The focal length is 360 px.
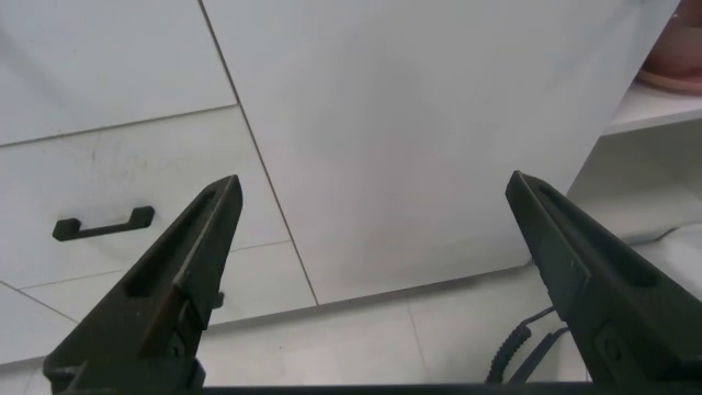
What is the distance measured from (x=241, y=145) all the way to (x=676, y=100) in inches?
19.62

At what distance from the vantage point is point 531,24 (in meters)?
0.265

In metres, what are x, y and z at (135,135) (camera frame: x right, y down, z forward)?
(-0.175, -0.054, 0.291)

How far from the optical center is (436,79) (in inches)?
11.41

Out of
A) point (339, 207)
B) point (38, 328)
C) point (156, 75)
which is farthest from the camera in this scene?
point (38, 328)

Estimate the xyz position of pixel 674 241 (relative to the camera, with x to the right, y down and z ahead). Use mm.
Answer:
(649, 81, 703)

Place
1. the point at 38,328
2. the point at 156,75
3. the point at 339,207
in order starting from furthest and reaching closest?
the point at 38,328, the point at 339,207, the point at 156,75

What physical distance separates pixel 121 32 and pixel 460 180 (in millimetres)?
334

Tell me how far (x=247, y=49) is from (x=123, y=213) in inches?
9.22

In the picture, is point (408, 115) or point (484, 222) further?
point (484, 222)

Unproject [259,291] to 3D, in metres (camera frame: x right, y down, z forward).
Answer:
(-0.137, 0.136, 0.542)

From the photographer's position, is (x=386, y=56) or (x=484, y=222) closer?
(x=386, y=56)

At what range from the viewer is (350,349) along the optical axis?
65.2 cm

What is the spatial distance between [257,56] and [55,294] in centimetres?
47.0

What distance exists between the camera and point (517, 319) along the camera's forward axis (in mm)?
654

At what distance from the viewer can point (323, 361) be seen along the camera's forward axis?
643 millimetres

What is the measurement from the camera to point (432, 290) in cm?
70.1

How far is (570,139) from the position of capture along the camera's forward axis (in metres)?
0.383

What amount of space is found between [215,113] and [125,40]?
75 millimetres

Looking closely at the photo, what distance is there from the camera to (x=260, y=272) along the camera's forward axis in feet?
1.628

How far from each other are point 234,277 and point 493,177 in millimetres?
361

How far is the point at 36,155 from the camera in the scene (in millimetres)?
297

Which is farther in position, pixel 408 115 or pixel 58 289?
pixel 58 289
